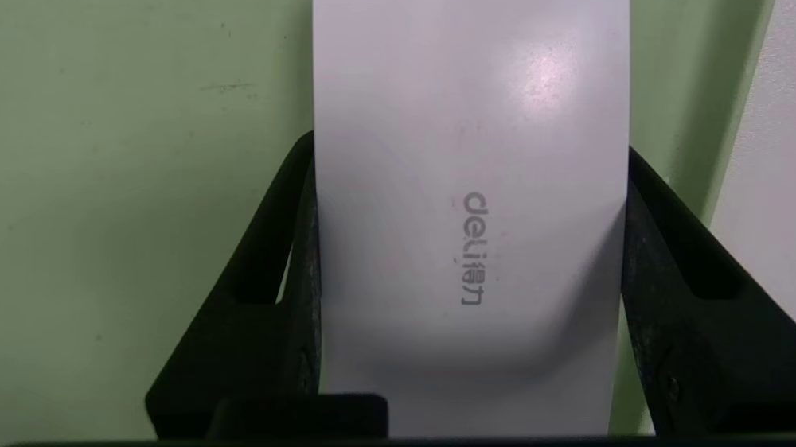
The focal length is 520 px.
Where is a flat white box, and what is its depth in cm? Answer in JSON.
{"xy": [470, 74], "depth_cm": 10.5}
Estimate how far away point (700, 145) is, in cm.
13.2
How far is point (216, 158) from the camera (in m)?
0.135
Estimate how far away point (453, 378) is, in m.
0.113
